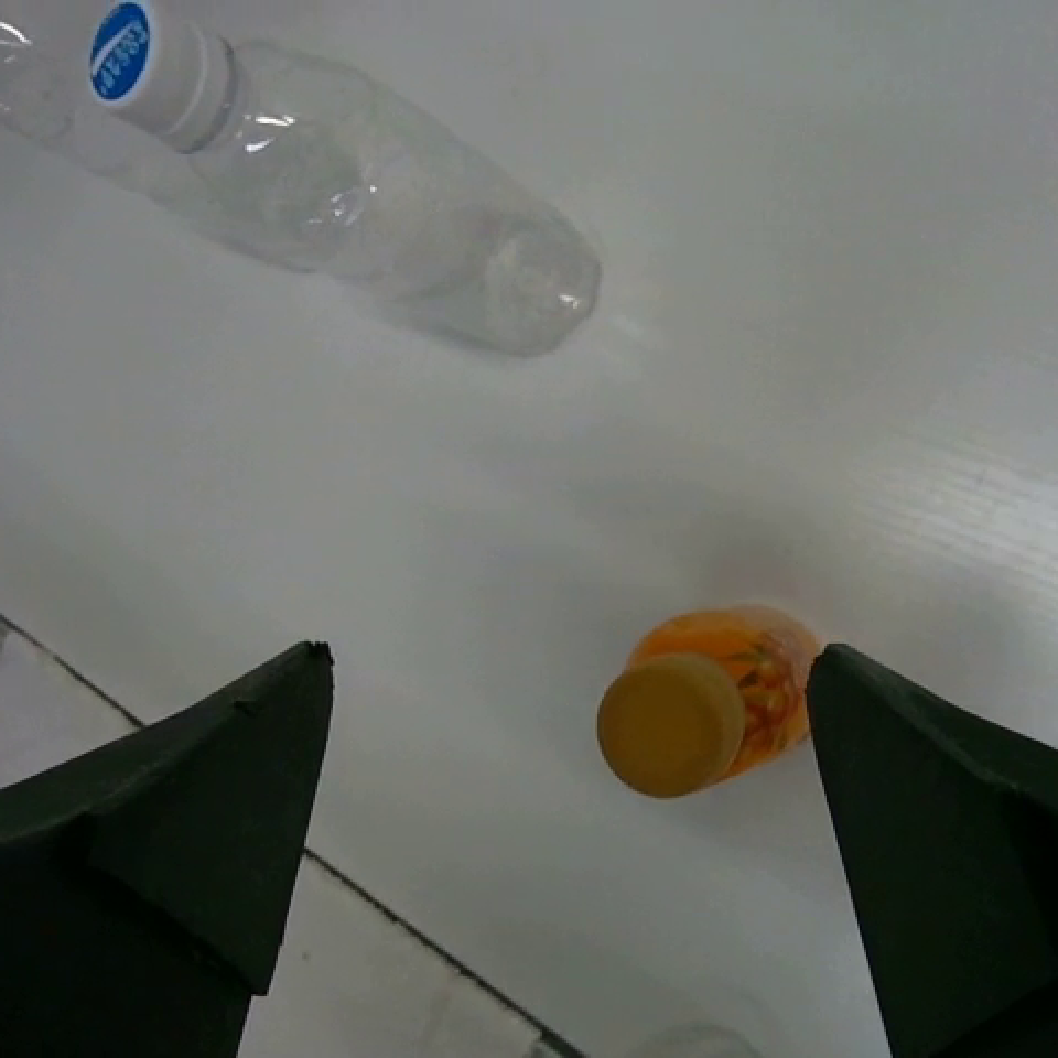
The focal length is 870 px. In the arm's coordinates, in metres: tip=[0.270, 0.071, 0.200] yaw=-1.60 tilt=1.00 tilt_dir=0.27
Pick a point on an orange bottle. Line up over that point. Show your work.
Orange bottle: at (704, 706)
Spot straight below the gripper: (761, 639)
Gap right in the image ≈ -0.006 m
Gap up in the image ≈ -0.017 m
Image right, in the arm's axes = (cos(yaw), sin(yaw)) = (cos(-1.60), sin(-1.60)) = (-0.029, -1.000)
Image up, in the arm's axes = (-sin(yaw), cos(yaw)) = (1.000, -0.029)
Move = gap right × image right + gap up × image up = -0.006 × (-0.029, -1.000) + (-0.017) × (1.000, -0.029) = (-0.017, 0.006) m
Target = tip + move = (0.270, 0.071) + (-0.017, 0.006) = (0.253, 0.077) m
Distance to move = √((-0.017)² + 0.006²) = 0.018 m
Lined up already (within 0.02 m)? 0.018 < 0.02, so yes
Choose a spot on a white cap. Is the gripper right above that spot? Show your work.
White cap: at (159, 71)
Spot straight below the gripper: (761, 639)
Gap right in the image ≈ -0.114 m
Gap up in the image ≈ 0.144 m
Image right, in the arm's axes = (cos(yaw), sin(yaw)) = (cos(-1.60), sin(-1.60)) = (-0.029, -1.000)
Image up, in the arm's axes = (-sin(yaw), cos(yaw)) = (1.000, -0.029)
Move = gap right × image right + gap up × image up = -0.114 × (-0.029, -1.000) + 0.144 × (1.000, -0.029) = (0.147, 0.110) m
Target = tip + move = (0.270, 0.071) + (0.147, 0.110) = (0.417, 0.181) m
Distance to move = √(0.147² + 0.110²) = 0.184 m
Lined up (within 0.02 m)? 0.184 ≥ 0.02, so no
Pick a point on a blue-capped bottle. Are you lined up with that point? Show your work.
Blue-capped bottle: at (331, 177)
Spot straight below the gripper: (761, 639)
Gap right in the image ≈ -0.105 m
Gap up in the image ≈ 0.138 m
Image right, in the arm's axes = (cos(yaw), sin(yaw)) = (cos(-1.60), sin(-1.60)) = (-0.029, -1.000)
Image up, in the arm's axes = (-sin(yaw), cos(yaw)) = (1.000, -0.029)
Move = gap right × image right + gap up × image up = -0.105 × (-0.029, -1.000) + 0.138 × (1.000, -0.029) = (0.141, 0.101) m
Target = tip + move = (0.270, 0.071) + (0.141, 0.101) = (0.411, 0.172) m
Distance to move = √(0.141² + 0.101²) = 0.173 m
Lined up (within 0.02 m)? 0.173 ≥ 0.02, so no
